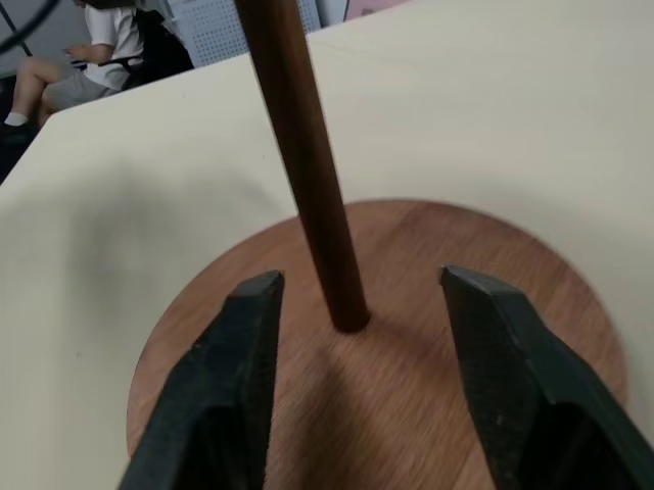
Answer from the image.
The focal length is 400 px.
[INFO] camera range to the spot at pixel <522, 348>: 6.5 cm
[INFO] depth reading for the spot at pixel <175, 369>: 6.4 cm
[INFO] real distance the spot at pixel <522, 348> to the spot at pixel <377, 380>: 5.7 cm
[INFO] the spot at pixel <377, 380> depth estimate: 11.4 cm
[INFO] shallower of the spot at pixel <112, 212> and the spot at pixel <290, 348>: The spot at pixel <290, 348>
